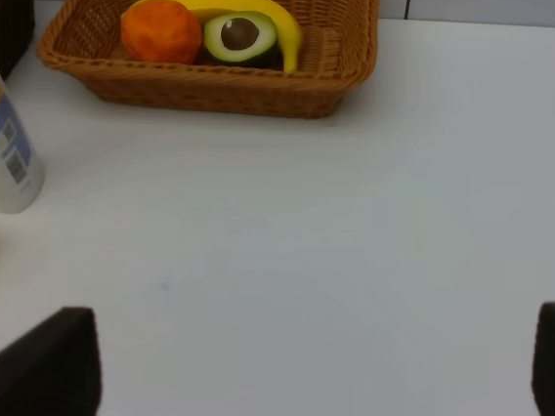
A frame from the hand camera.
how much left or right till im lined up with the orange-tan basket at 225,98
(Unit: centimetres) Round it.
Left: 7 cm.
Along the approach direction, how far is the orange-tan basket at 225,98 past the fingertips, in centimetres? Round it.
About 43 cm.
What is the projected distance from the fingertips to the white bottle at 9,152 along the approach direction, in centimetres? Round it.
About 33 cm.
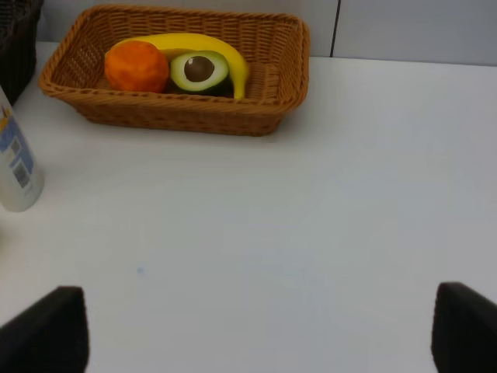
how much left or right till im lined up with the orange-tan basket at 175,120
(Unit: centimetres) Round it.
Left: 9 cm.
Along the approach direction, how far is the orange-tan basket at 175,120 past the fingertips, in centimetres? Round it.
About 43 cm.
